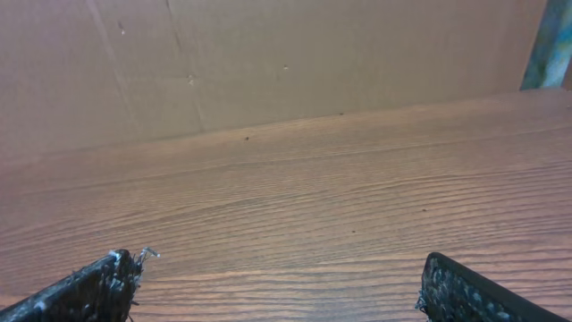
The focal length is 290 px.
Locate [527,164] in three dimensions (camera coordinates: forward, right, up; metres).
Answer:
(0.382, 0.326, -0.006)

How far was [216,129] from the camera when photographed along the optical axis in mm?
625

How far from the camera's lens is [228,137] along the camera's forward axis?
58.6cm

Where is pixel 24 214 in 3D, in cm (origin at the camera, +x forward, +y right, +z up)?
(44.4, -40.0, -8.4)

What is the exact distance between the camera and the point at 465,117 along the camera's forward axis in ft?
1.705

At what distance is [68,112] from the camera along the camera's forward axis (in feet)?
1.996

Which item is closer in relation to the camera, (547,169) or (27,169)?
(547,169)

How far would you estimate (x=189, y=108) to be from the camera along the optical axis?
603 mm

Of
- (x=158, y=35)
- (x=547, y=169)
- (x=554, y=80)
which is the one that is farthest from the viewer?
(x=554, y=80)

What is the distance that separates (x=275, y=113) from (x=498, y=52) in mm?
441

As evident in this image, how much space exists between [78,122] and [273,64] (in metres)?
0.439

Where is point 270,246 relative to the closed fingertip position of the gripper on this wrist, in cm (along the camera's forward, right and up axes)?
(22.6, -1.4, -6.1)

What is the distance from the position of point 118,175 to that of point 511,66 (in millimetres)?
766

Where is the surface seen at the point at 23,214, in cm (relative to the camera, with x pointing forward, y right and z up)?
(44.4, -40.2, -8.4)

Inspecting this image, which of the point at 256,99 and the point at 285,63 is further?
the point at 256,99

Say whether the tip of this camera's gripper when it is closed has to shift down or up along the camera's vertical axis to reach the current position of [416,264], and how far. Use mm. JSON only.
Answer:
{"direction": "down", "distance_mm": 65}

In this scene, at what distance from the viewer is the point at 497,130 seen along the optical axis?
1.534 feet

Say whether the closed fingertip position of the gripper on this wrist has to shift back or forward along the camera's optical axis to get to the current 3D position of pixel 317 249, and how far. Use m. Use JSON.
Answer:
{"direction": "forward", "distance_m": 0.212}

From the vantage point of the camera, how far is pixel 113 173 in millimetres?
521

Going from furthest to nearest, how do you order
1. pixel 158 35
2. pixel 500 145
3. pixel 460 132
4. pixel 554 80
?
pixel 554 80, pixel 158 35, pixel 460 132, pixel 500 145

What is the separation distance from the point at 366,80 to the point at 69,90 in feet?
1.975

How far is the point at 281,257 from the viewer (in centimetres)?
30.7

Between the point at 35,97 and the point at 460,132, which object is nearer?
the point at 460,132

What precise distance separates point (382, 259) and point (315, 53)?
40.0 centimetres

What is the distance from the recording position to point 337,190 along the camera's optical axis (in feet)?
1.280

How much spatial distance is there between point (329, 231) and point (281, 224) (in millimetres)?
57

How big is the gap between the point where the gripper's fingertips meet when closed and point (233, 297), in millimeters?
206
